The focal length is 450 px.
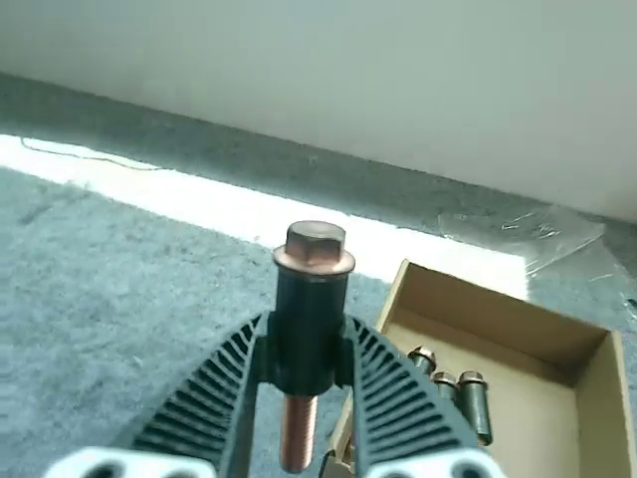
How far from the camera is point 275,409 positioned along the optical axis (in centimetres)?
28.1

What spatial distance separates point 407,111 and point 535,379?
290mm

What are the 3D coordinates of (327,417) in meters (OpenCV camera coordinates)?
(-0.001, 0.111, 0.281)

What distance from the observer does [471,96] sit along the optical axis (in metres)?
0.452

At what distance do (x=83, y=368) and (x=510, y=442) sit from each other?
0.896 ft

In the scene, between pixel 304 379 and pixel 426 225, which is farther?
pixel 426 225

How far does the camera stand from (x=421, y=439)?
82 millimetres

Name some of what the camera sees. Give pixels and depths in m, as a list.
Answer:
- box (499, 317): 0.326 m

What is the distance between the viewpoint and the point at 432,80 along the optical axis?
1.481 feet

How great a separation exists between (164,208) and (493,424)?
0.319m

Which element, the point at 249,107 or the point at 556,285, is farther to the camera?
the point at 249,107

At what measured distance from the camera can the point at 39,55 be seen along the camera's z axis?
54.5 centimetres

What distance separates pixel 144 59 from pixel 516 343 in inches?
19.05

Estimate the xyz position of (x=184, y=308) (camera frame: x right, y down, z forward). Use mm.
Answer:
(-107, 50, 330)

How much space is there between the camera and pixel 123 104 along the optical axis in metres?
0.548

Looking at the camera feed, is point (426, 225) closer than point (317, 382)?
No

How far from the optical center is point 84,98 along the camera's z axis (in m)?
0.547

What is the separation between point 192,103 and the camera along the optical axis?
53.3 centimetres
